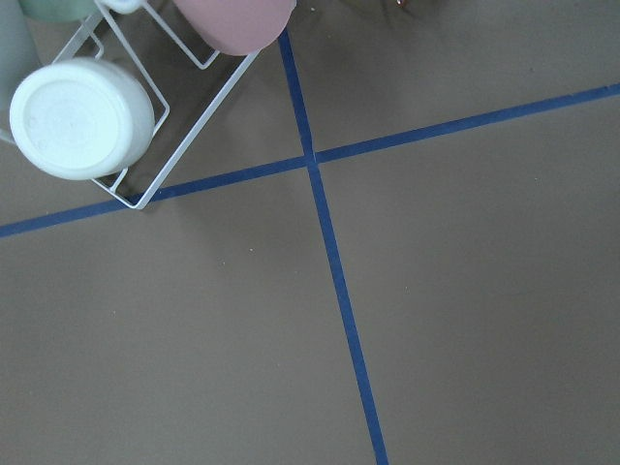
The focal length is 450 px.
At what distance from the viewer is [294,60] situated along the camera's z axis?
0.39 metres

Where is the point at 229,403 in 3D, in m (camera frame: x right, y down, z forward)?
(-0.069, 0.144, 0.385)

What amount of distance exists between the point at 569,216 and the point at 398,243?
150 millimetres

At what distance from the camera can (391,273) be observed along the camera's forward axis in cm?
38.9

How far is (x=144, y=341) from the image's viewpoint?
0.39 m

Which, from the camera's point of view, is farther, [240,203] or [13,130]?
[240,203]

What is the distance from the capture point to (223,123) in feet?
1.28

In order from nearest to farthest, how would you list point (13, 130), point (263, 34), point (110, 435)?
1. point (13, 130)
2. point (263, 34)
3. point (110, 435)

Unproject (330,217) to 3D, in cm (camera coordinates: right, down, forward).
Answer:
(1.8, -1.5, 39.0)

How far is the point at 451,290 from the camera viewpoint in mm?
389

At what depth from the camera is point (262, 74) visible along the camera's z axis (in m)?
0.39

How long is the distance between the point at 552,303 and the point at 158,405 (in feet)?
1.15

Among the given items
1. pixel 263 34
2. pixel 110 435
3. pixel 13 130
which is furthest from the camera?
pixel 110 435

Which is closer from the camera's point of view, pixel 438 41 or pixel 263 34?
pixel 263 34

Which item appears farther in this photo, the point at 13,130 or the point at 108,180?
the point at 108,180

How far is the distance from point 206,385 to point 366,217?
0.652 ft

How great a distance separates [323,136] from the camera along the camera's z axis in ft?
1.29

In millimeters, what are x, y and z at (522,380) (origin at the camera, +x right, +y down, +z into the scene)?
(183, 125, 387)

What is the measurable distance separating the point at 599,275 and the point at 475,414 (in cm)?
16.1

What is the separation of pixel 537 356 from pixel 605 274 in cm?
9.4

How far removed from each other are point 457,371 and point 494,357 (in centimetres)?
3.4

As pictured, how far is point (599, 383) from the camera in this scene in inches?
15.27

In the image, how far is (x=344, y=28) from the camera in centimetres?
39.5
